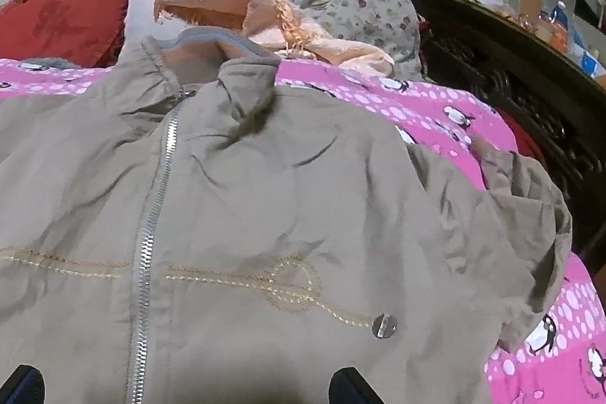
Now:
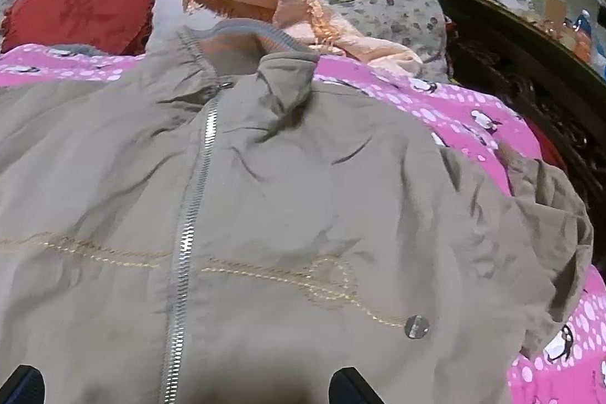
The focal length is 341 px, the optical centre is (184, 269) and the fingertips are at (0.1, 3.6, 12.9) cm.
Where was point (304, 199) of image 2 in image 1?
[264, 204]
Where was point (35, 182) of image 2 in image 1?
[2, 198]
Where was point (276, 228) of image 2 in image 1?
[236, 233]
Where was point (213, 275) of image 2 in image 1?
[174, 283]
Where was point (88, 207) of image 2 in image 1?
[52, 220]
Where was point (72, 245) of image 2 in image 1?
[36, 258]
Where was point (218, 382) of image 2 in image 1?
[183, 388]
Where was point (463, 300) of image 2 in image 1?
[434, 297]
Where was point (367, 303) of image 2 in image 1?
[332, 304]
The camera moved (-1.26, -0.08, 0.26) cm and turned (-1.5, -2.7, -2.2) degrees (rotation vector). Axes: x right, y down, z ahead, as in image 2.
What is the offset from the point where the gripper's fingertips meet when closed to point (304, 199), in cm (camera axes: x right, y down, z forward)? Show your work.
Same point in image 1: (264, 204)
Lens distortion: too large to triangulate
Estimated depth ≈ 19.6 cm
Right of the camera ≈ 7.3 cm
Down from the camera ≈ -4.2 cm
From the fingertips = (right, down, depth) - fingertips = (7.3, -4.2, 19.6) - (0.1, 3.6, 12.9) = (7.2, -7.8, 6.7) cm
Between the fingers? no
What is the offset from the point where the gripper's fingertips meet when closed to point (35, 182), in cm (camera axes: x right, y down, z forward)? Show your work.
Same point in image 1: (2, 198)
Lens distortion: too large to triangulate
Estimated depth ≈ 21.1 cm
Right of the camera ≈ -10.2 cm
Down from the camera ≈ -5.9 cm
From the fingertips = (right, down, depth) - fingertips = (-10.2, -5.9, 21.1) - (0.1, 3.6, 12.9) = (-10.3, -9.5, 8.2) cm
Between the fingers? no
